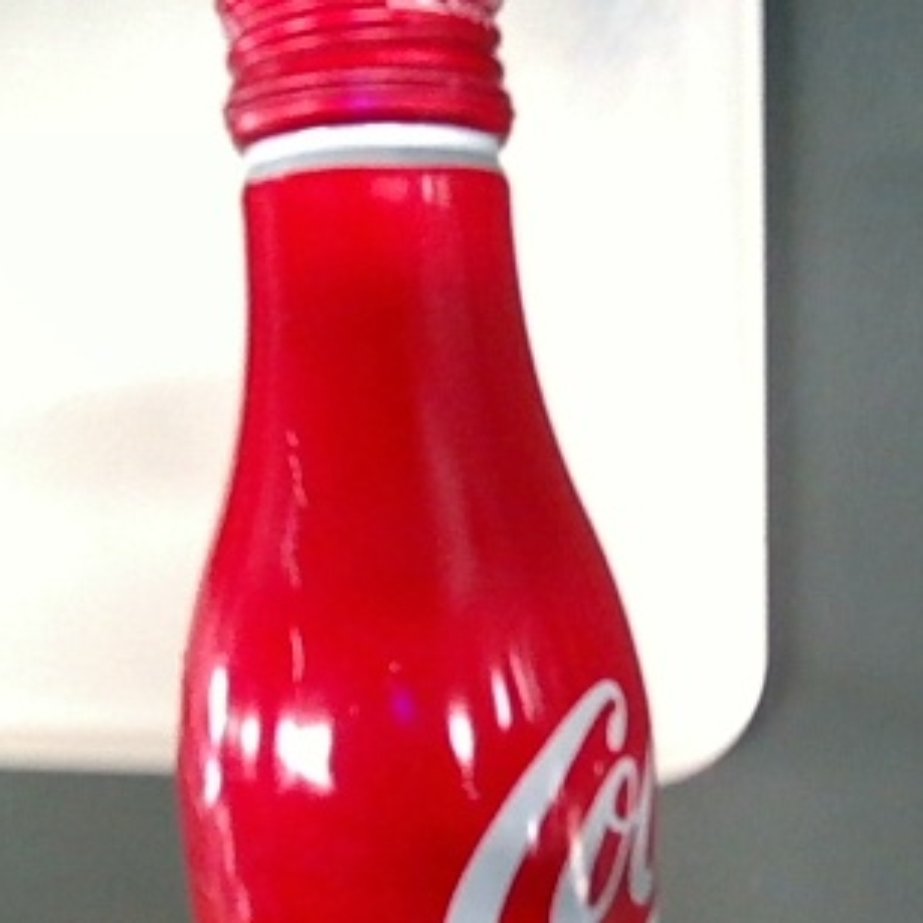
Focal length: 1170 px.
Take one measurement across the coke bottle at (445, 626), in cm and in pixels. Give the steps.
Physical size ≈ 4.1 cm
Endpoints: (191, 632), (625, 623)
Size in pixels = √((625 − 191)² + (632 − 623)²) = 434 px
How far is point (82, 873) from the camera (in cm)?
36.6
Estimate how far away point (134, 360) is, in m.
0.301
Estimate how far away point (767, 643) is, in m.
0.301
